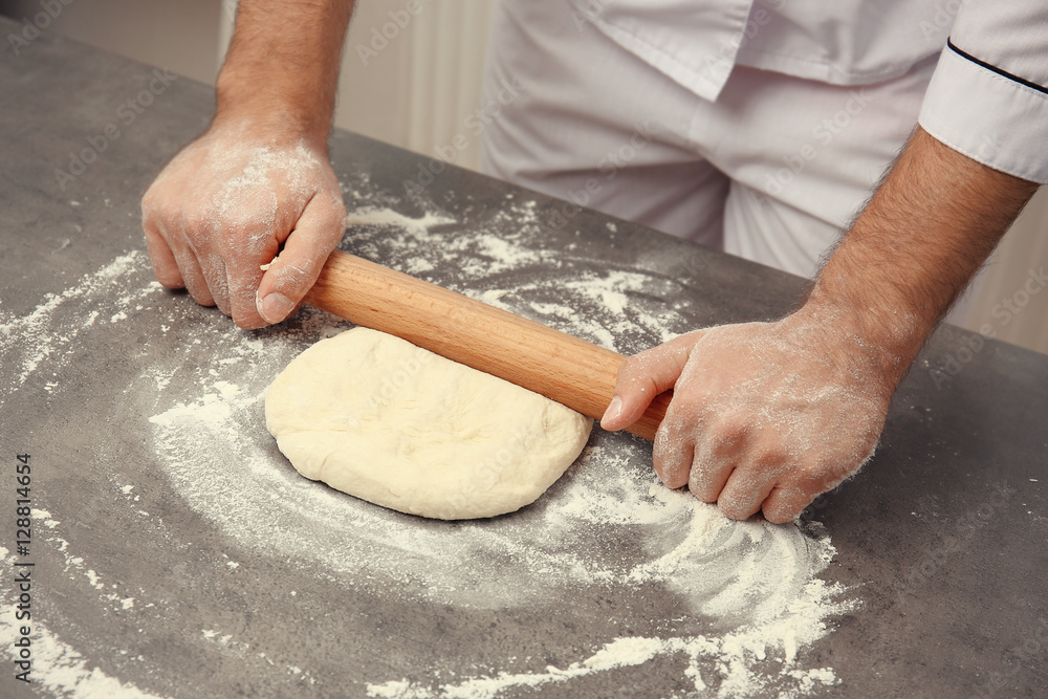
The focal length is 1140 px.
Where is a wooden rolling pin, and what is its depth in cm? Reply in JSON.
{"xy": [478, 335], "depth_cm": 64.8}
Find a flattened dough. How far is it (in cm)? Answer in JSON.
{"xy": [419, 429], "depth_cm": 63.3}
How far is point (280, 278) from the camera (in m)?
0.66
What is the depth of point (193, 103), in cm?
89.2
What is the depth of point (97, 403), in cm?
63.2
